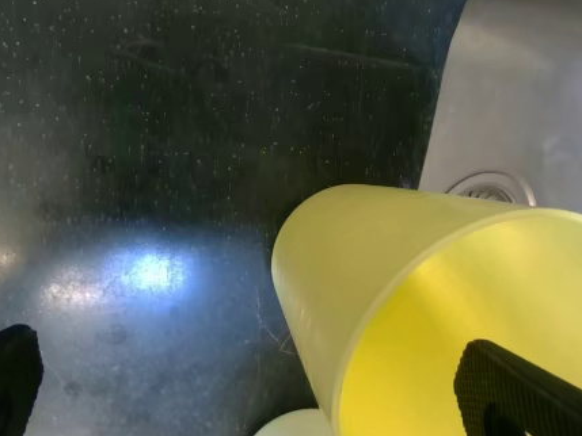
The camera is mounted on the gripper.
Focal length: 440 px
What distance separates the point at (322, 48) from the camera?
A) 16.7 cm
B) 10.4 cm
A
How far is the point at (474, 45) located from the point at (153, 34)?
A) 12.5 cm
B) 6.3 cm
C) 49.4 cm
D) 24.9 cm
A
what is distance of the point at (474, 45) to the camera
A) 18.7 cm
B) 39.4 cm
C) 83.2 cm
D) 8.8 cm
A
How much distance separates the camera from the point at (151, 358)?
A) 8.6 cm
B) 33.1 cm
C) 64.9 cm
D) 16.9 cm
D
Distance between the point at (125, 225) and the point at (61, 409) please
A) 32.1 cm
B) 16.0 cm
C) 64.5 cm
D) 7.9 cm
D
